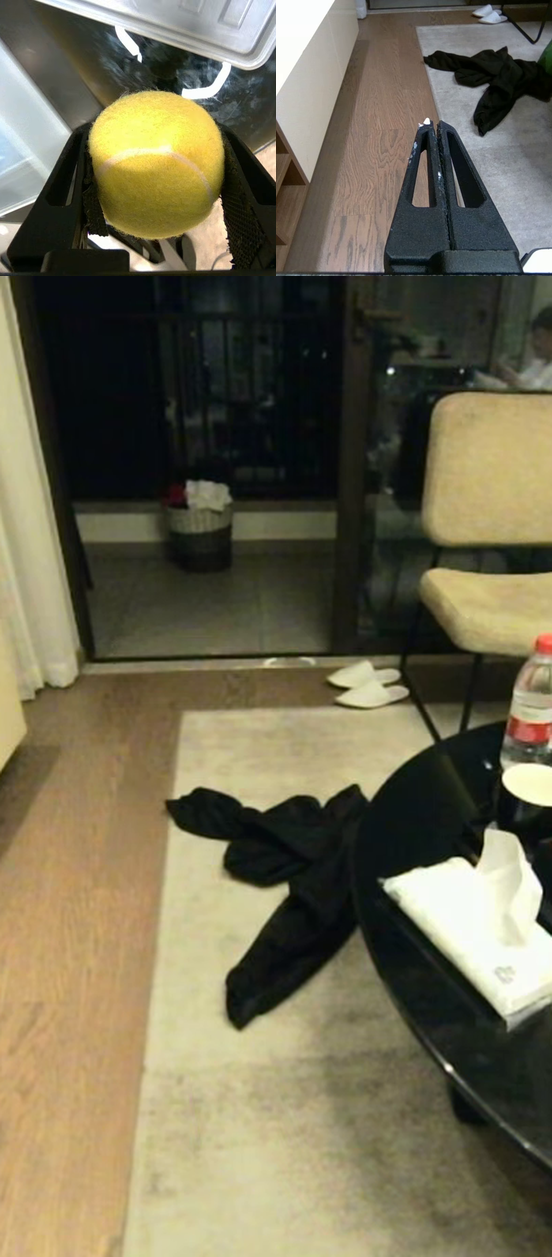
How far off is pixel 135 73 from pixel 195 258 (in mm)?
787

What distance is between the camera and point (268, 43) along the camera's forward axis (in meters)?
0.20

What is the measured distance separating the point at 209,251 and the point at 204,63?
2.806 ft

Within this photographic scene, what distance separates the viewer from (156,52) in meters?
0.22

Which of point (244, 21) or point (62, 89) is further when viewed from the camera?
point (62, 89)

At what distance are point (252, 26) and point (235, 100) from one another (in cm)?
6.5

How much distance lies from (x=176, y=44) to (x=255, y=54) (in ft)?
0.21

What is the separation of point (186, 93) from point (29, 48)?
0.520 feet

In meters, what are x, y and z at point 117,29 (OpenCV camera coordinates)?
(-0.019, -0.096, 0.217)

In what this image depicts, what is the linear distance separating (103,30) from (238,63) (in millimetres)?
120

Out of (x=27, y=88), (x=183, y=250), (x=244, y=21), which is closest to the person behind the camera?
(x=244, y=21)

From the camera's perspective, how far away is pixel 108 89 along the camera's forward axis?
247mm

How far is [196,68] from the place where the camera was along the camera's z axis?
226 millimetres

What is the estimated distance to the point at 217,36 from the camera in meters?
0.21

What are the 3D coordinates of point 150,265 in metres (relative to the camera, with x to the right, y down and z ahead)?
(0.033, 0.332, 0.642)

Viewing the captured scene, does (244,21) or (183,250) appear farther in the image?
(183,250)

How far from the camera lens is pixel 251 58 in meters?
0.21

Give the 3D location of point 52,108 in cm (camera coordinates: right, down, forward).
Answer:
(-9.4, -3.2, 26.5)

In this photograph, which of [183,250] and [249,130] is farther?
[183,250]

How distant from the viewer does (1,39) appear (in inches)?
9.23

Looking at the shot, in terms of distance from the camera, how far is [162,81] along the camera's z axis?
0.773 ft

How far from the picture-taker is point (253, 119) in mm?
242

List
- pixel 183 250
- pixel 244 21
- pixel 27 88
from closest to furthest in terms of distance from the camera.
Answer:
1. pixel 244 21
2. pixel 27 88
3. pixel 183 250
